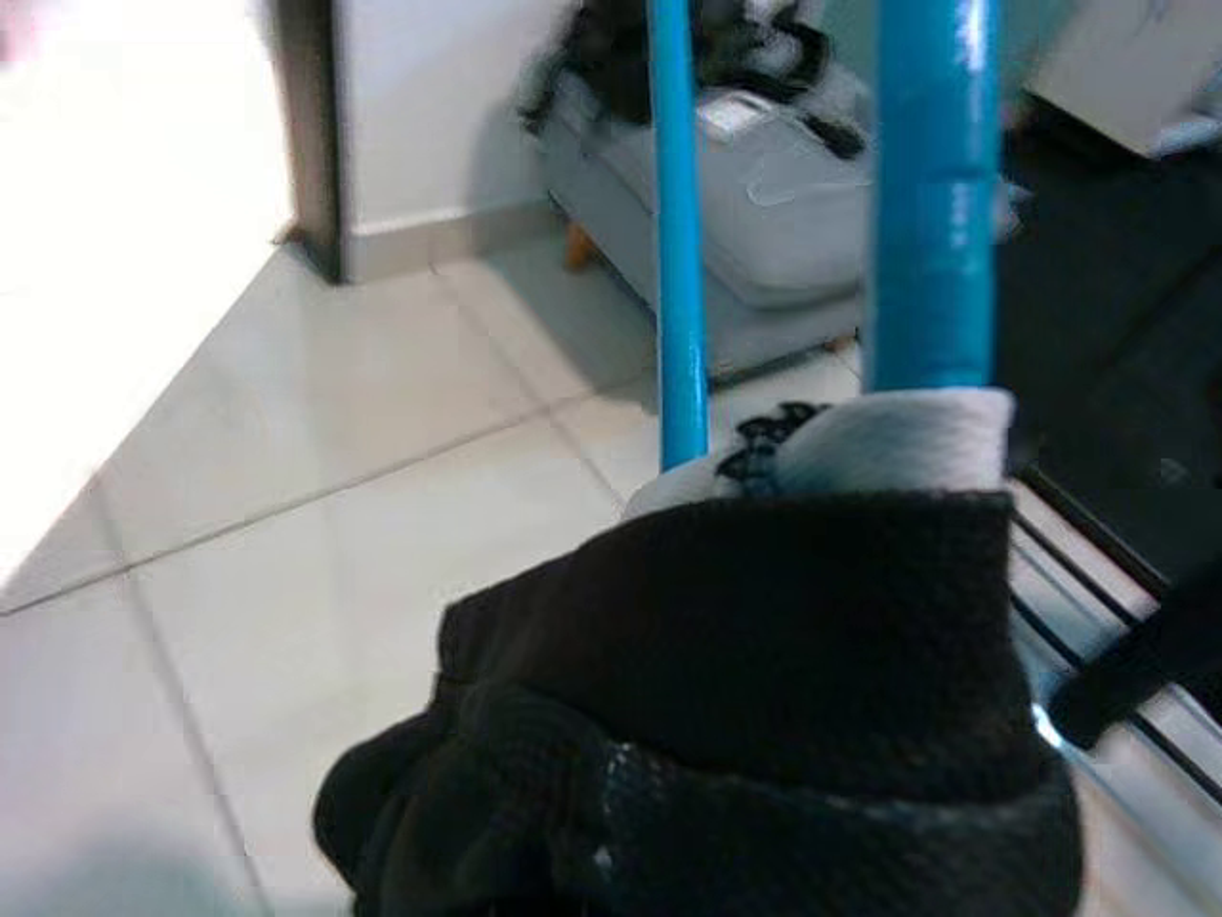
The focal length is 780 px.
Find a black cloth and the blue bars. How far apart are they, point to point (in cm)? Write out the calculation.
Black cloth: pixel (764, 705), depth ≈ 7.0 cm
Blue bars: pixel (938, 191), depth ≈ 7.5 cm
Offset in the image plane ≈ 5.1 cm
Depth offset = 7.5 - 7.0 = 0.5 cm
Total distance = √(offset in the image plane² + depth offset²) = √(5.1² + 0.5²) = 5.1 cm
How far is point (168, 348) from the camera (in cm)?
110.4
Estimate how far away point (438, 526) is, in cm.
103.0
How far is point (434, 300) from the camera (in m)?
1.30
